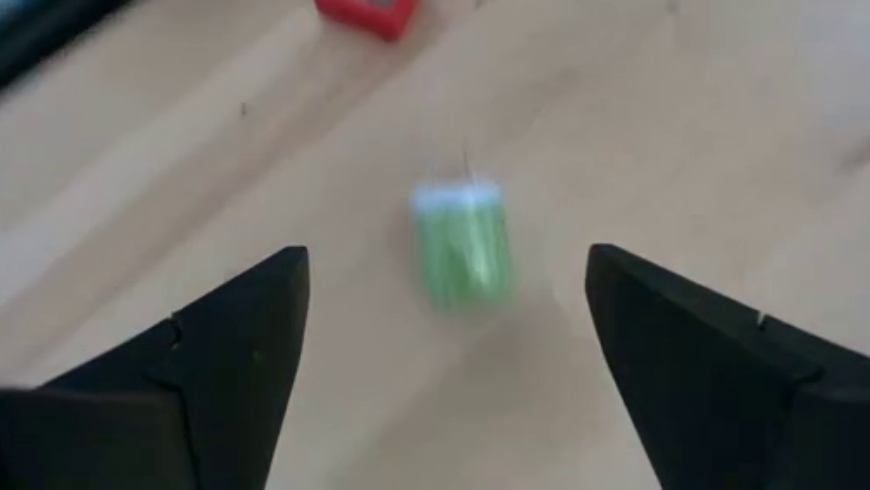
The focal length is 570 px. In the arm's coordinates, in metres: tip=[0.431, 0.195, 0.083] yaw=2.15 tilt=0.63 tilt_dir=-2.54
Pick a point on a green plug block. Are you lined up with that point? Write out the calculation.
Green plug block: pixel (457, 209)
Where the gripper would land if lowered straight down: (437, 294)
Error right in the picture ≈ 0.006 m
Error up in the picture ≈ 0.025 m
Picture right, in the arm's axes = (cos(yaw), sin(yaw)) = (cos(2.15), sin(2.15)) = (-0.547, 0.837)
Picture up, in the arm's axes = (-sin(yaw), cos(yaw)) = (-0.837, -0.547)
Move = error right × picture right + error up × picture up = 0.006 × (-0.547, 0.837) + 0.025 × (-0.837, -0.547) = (-0.024, -0.009) m
New position = tip + move = (0.431, 0.195) + (-0.024, -0.009) = (0.407, 0.186) m
Length of the move = √((-0.024)² + (-0.009)²) = 0.026 m
Lined up (within 0.02 m)? 0.026 ≥ 0.02, so no
